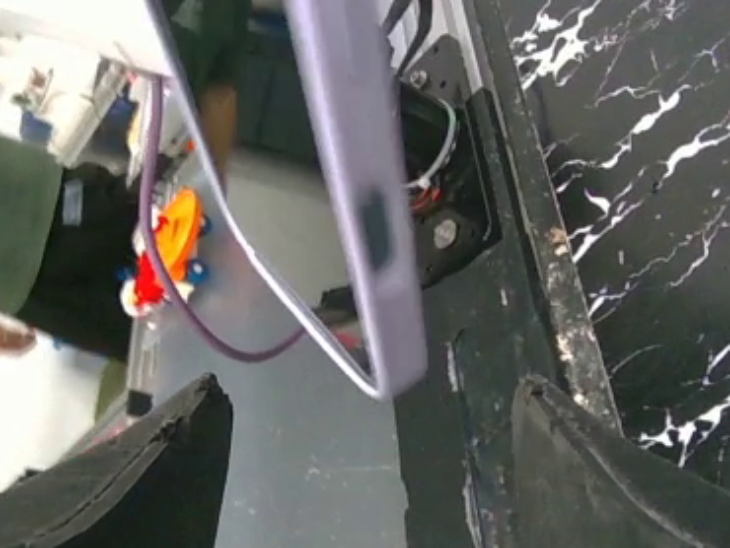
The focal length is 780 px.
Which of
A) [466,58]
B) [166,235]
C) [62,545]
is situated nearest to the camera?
[62,545]

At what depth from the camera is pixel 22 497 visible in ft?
0.281

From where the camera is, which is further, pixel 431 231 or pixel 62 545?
pixel 431 231

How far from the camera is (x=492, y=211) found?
473mm

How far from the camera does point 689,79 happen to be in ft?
1.257

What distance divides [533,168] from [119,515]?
0.403 m

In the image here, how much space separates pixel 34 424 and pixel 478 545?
2.253 meters

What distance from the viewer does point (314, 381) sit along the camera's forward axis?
0.575 m

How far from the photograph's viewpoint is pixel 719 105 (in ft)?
1.194

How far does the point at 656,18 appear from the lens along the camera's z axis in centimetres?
41.6

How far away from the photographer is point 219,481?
0.451 ft

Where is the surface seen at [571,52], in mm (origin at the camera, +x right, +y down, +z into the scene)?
(124, -133, 465)

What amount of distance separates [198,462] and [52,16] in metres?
0.403

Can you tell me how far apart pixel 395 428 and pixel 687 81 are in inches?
10.14

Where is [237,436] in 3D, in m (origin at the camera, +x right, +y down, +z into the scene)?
(-0.106, 0.136, 0.645)

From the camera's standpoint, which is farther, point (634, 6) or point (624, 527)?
point (634, 6)

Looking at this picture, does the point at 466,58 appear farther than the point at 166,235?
No

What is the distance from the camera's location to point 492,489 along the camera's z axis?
0.401m

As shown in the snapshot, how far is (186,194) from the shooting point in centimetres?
81.3

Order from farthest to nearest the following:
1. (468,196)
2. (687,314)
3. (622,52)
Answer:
(468,196)
(622,52)
(687,314)

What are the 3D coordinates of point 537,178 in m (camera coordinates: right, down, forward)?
(0.101, -0.056, 0.452)

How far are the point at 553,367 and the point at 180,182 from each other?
715 mm

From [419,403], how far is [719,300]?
19.4cm
